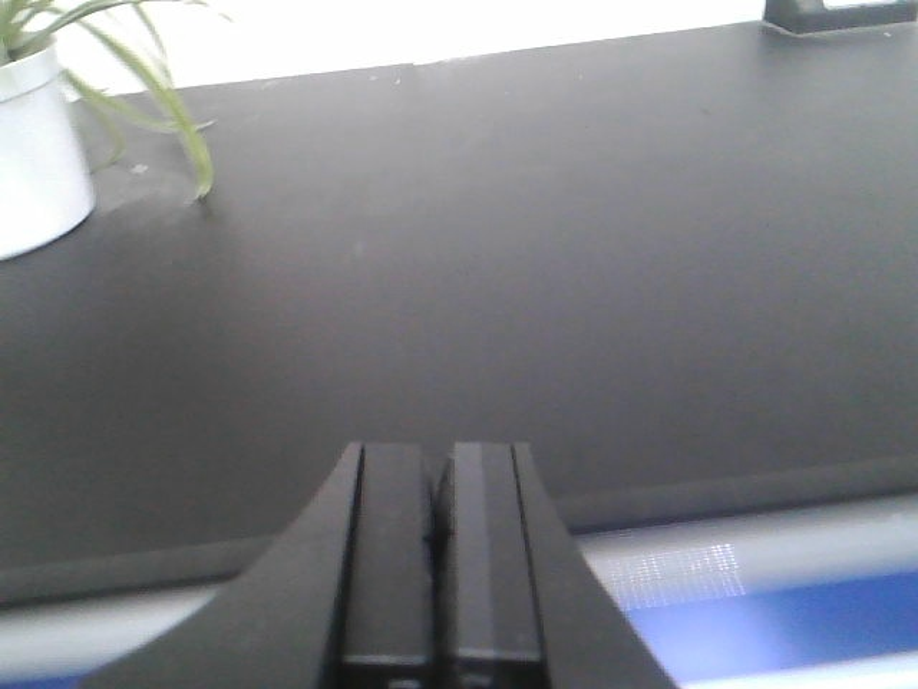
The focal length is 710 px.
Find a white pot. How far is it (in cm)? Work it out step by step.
Position in the image: (32, 160)
Edge pixels: (48, 46), (48, 243)
Size in the image = 243 - 46 = 197 px
True size ≈ 14.2 cm
Distance = focal length × true size / size in the image = 710 × 14.2 / 197 = 51.2 cm
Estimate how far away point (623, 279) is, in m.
0.419
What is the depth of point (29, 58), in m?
0.485
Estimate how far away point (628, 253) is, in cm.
44.5
